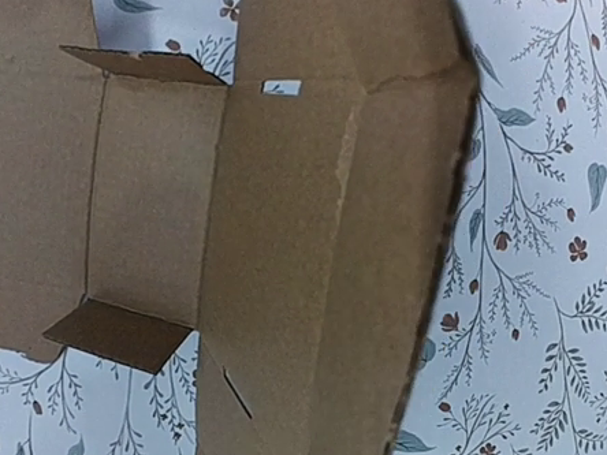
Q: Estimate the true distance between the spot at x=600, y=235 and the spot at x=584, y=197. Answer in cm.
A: 2.9
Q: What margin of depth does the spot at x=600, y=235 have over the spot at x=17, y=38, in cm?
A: 6.7
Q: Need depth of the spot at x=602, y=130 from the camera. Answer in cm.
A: 25.9
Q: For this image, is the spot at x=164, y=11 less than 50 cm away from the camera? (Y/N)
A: Y.
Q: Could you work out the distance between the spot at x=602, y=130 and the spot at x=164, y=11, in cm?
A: 27.5
